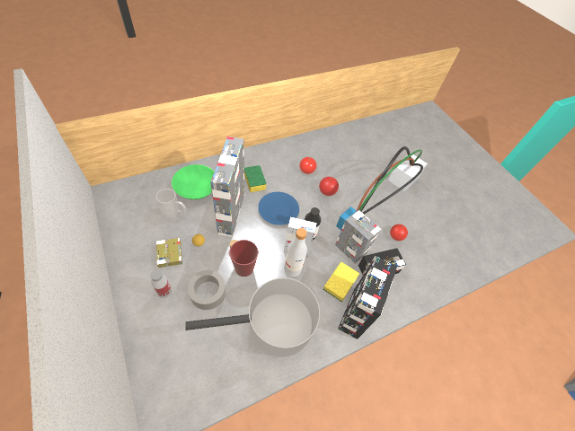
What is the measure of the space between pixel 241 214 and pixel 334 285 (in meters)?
0.432

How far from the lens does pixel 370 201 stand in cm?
134.8

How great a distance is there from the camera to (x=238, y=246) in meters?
1.076

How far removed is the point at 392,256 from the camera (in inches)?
44.44

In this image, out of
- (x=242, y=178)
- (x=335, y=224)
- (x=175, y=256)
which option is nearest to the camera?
(x=175, y=256)

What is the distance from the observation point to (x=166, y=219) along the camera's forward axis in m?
1.209

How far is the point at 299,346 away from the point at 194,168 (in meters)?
0.783

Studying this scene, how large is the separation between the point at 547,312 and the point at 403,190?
1201 mm

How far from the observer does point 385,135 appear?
5.226ft

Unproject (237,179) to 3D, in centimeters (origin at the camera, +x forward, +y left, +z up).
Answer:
(108.8, 16.1, 11.8)

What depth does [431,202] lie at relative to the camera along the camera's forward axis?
1377mm

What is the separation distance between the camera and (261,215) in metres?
1.241

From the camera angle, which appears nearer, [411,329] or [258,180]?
[258,180]

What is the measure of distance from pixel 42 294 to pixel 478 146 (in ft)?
5.729

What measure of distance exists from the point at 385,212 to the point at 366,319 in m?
0.542

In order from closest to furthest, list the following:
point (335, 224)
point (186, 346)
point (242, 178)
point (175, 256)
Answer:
point (186, 346)
point (175, 256)
point (242, 178)
point (335, 224)

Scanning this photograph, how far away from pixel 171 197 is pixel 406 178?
90.7 cm

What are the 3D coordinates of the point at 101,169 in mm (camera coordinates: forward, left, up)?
(1225, 675, 168)

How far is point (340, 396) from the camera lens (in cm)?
149.2

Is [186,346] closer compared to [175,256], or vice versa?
[186,346]

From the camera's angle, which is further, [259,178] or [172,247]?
[259,178]

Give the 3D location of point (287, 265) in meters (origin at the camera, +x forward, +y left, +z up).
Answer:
(1.089, 0.001, -0.161)

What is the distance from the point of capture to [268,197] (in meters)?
1.295
